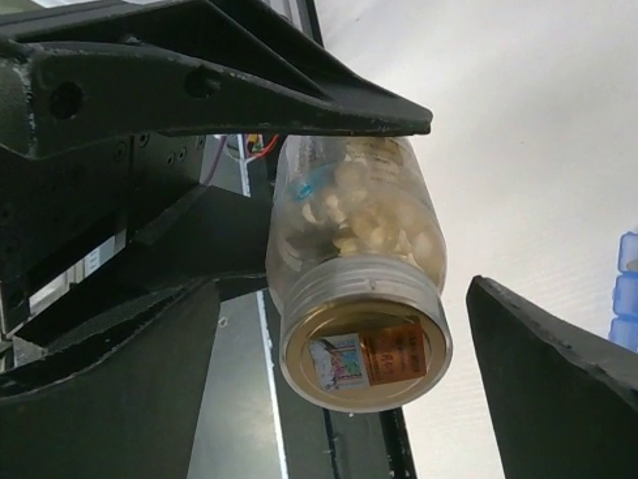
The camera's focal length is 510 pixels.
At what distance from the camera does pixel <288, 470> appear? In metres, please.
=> 0.498 m
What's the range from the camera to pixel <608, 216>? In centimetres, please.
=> 35.6 cm
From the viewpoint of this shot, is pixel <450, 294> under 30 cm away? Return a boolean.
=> false
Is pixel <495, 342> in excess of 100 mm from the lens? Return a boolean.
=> true
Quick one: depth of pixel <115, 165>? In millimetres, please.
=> 148 mm
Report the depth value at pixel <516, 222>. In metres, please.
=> 0.400 m
